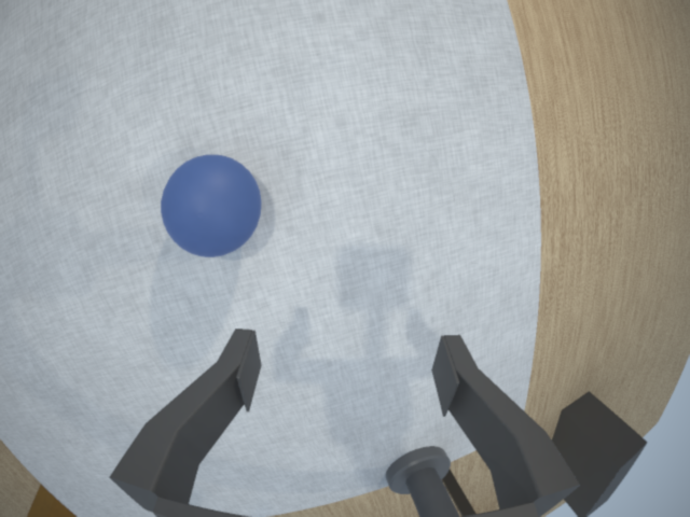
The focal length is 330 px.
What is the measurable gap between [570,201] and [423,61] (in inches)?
52.86

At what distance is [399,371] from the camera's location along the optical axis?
0.316 m

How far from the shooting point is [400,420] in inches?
13.44

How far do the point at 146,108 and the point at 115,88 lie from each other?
1.32 inches

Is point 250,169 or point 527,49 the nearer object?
point 250,169

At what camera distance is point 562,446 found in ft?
5.621

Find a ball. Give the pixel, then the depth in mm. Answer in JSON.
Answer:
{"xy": [210, 206], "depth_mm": 168}

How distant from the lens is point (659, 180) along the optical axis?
1.335 m

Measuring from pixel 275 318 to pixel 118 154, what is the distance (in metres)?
0.186

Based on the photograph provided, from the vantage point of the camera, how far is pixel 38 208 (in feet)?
0.628

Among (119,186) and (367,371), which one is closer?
(119,186)

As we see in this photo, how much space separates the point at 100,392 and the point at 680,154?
2.942 m

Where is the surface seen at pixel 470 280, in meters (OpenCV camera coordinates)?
(0.121, 0.021, 0.300)

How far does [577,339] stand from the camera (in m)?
1.503

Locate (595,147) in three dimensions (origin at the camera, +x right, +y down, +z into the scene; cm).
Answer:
(115.1, -51.2, 114.3)

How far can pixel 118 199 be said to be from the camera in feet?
0.690

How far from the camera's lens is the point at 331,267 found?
0.265 meters

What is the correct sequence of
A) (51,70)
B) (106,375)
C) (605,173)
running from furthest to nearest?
(605,173)
(106,375)
(51,70)
